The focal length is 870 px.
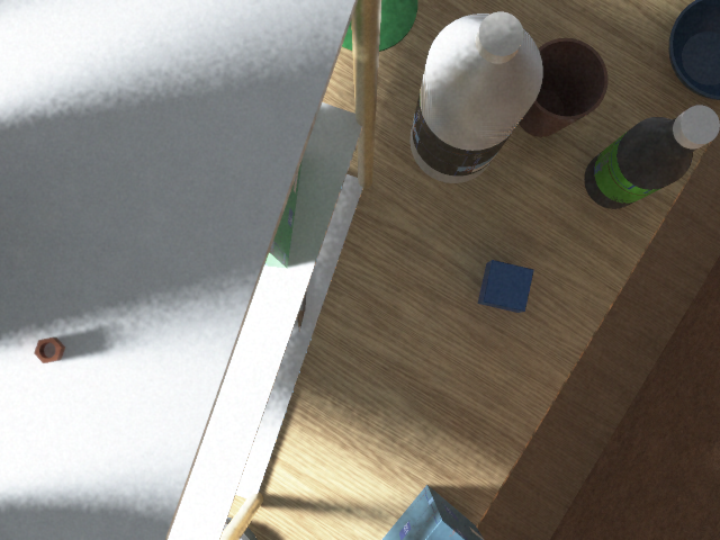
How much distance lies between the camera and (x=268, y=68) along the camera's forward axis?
14.49 inches

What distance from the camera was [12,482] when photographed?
0.35 m

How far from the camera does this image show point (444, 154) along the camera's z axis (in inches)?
29.96

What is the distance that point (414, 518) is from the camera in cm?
78.6

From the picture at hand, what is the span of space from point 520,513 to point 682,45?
86.1 centimetres

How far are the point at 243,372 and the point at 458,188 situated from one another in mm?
359

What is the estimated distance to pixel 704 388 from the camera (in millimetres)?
1208

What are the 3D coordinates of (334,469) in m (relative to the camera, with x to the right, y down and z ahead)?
(-0.025, 0.196, 0.855)

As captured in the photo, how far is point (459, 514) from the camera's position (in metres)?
0.83

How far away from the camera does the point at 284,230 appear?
558 mm

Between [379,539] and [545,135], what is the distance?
1.420ft

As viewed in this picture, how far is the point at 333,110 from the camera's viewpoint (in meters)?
0.62

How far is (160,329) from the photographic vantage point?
0.36 meters

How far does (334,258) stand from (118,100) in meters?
0.51

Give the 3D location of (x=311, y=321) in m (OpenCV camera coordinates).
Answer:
(-0.048, 0.050, 0.858)

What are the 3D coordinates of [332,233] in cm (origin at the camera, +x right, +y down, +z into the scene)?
(-2.7, -3.6, 86.5)

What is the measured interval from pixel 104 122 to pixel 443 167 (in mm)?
480
